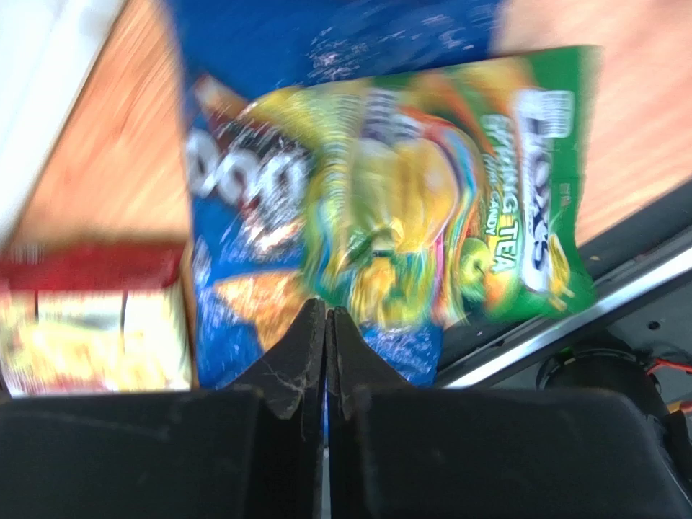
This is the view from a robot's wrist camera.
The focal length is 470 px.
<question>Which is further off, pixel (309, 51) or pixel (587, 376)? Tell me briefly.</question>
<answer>For pixel (309, 51) versus pixel (587, 376), the deeper object is pixel (587, 376).</answer>
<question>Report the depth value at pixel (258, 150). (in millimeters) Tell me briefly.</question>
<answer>Measured from the camera, pixel (258, 150) is 239 mm away.</answer>
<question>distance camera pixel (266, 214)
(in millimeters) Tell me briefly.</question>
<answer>The distance from the camera to pixel (266, 214) is 255 mm.</answer>
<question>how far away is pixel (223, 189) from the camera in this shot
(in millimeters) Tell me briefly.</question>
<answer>The depth of pixel (223, 189) is 255 mm.</answer>
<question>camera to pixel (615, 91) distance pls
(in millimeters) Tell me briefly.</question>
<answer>Pixel (615, 91) lies at roughly 241 mm from the camera.</answer>
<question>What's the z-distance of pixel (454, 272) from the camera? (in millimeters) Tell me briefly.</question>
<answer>Seen from the camera, pixel (454, 272) lies at a depth of 268 mm.</answer>
